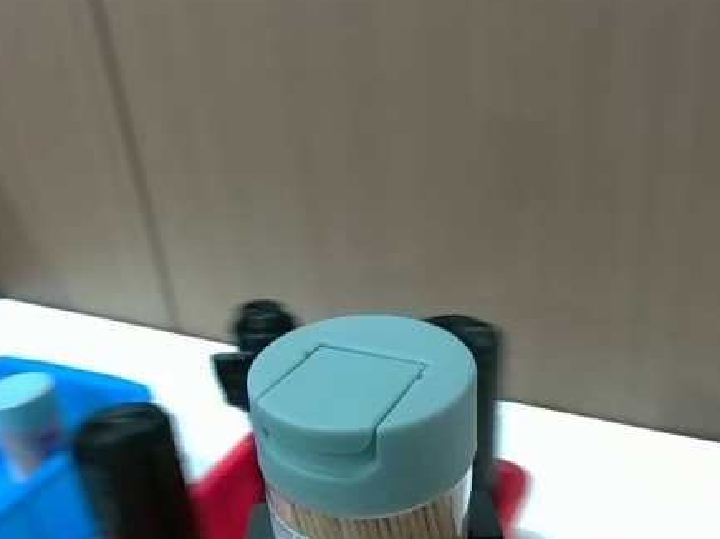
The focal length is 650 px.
Input: What distance separates pixel (x=537, y=412) from the camera?
(A) 25.6 cm
(B) 217.5 cm
(C) 106.6 cm
(D) 52.3 cm
Output: (D)
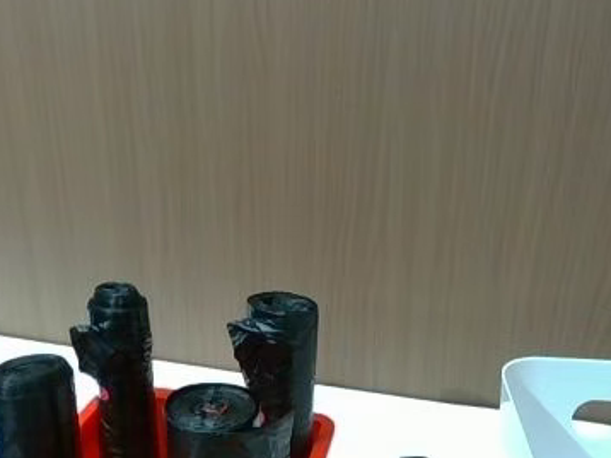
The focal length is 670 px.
Input: What distance separates pixel (x=86, y=147) from the camera?
(A) 98.8 cm
(B) 63.2 cm
Output: (B)
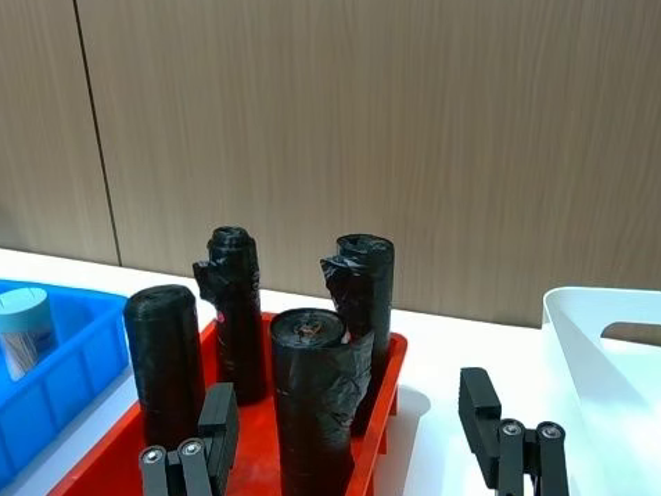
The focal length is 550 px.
Input: What distance separates pixel (x=636, y=60) from the camera?
(A) 47.2 cm
(B) 97.9 cm
Output: (A)
